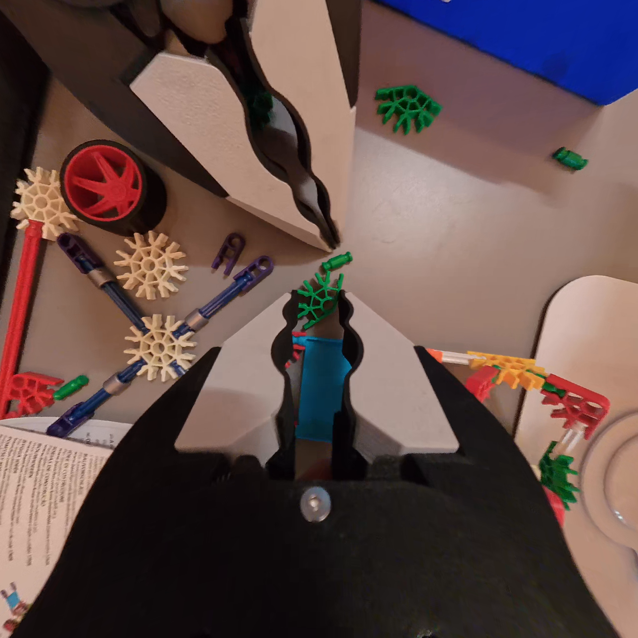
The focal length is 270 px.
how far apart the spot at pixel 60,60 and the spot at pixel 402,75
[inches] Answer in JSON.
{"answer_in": 6.3}

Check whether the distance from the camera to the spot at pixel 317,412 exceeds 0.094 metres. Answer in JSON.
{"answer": true}

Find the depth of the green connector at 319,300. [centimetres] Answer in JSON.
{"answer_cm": 14.9}

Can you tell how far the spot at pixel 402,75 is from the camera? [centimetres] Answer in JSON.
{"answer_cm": 15.4}

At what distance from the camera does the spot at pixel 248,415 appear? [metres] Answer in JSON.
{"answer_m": 0.070}

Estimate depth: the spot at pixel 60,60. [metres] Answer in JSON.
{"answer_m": 0.072}

